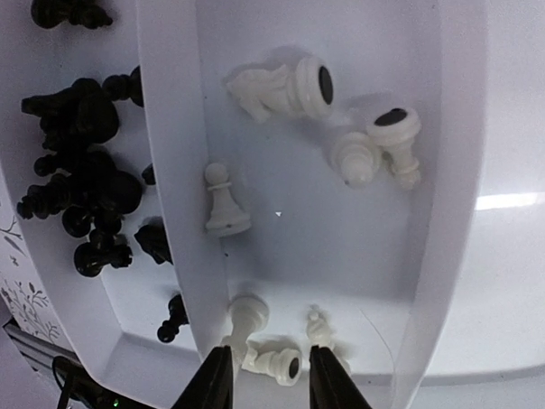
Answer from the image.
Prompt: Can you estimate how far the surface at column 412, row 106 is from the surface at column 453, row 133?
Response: 1.5 centimetres

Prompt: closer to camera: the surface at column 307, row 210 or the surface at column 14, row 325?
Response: The surface at column 307, row 210

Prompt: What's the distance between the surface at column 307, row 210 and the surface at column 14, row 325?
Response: 36.0 centimetres

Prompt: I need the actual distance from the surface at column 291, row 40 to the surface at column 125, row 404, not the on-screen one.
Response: 26.1 centimetres

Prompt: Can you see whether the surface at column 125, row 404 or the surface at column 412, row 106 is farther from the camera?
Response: The surface at column 125, row 404

